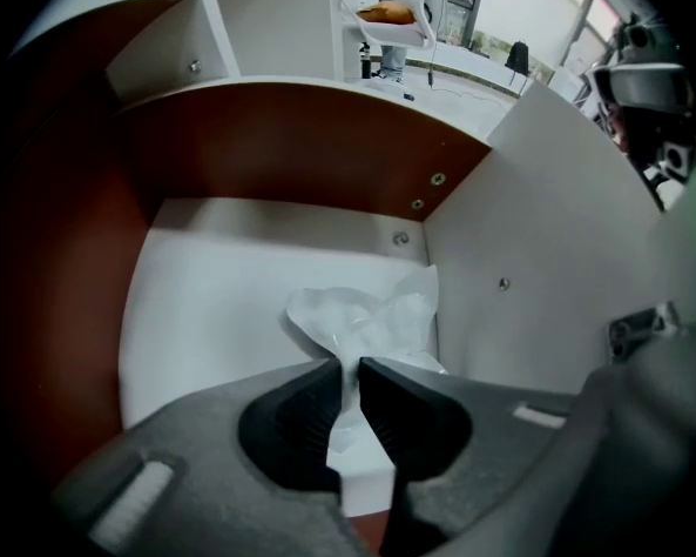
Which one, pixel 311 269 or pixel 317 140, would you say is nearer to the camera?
pixel 317 140

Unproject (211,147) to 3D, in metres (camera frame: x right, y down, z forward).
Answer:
(-0.098, -0.093, 0.091)

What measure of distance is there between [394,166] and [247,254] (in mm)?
131

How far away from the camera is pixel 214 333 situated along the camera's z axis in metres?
0.110

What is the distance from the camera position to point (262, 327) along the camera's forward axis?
11.9cm

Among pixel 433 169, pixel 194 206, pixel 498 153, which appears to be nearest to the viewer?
pixel 498 153

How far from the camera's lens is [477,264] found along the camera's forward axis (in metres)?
0.104

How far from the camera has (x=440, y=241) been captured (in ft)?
0.463

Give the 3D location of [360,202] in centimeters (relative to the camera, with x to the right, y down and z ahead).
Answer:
(1.1, -6.7, 14.8)

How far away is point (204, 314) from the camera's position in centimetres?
11.2

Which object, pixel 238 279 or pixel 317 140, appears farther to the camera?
pixel 238 279

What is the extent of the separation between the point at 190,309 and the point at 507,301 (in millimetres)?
216

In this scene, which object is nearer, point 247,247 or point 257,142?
point 257,142

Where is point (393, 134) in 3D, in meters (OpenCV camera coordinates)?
(0.028, -0.088, 0.089)

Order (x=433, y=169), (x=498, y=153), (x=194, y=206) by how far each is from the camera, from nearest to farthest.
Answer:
(x=498, y=153), (x=433, y=169), (x=194, y=206)

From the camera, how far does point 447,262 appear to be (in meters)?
0.132

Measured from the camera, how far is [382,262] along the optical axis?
14.8 centimetres

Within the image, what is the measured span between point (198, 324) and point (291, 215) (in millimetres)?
116

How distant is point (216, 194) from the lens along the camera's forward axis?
0.134 metres

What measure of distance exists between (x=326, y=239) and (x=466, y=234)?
10.9 centimetres

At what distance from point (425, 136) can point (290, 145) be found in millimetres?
87

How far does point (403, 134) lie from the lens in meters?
0.088

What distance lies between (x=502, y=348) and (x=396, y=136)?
0.145 meters
